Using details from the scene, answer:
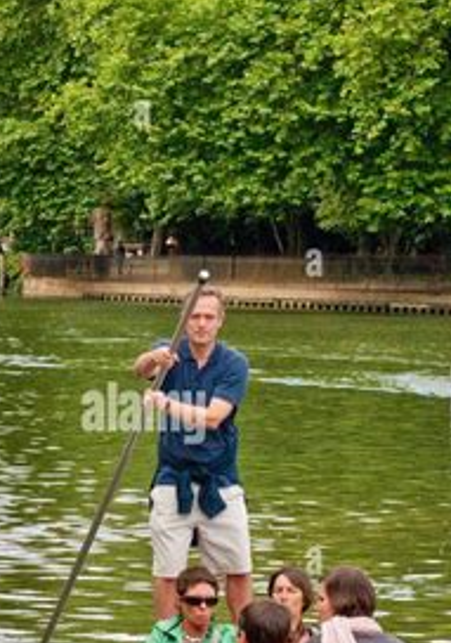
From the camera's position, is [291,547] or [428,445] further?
[428,445]

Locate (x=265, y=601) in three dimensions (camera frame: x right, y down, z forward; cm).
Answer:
(17, 117, 1118)

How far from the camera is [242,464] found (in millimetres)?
28260

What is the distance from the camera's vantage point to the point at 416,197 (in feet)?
259

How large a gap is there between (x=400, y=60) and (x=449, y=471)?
5092 cm

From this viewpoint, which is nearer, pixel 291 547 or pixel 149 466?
pixel 291 547

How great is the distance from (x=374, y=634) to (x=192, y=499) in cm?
213

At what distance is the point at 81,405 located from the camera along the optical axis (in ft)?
126

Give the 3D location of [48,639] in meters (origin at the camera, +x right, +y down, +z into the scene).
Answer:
(-1.01, 1.82, 15.27)

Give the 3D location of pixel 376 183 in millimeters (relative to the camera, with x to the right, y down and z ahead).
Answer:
(4492, -4101, 80263)

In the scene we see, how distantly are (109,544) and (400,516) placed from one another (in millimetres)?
3078

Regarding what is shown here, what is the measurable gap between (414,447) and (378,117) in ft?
159

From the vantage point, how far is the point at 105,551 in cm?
2098

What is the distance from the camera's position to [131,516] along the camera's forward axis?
23.5m

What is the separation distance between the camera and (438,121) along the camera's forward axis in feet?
258

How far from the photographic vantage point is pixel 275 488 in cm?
2568

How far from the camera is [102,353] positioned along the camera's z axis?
178ft

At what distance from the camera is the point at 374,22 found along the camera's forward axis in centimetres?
7736

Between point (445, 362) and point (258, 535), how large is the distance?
1166 inches

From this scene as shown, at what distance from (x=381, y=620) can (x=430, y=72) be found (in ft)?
203
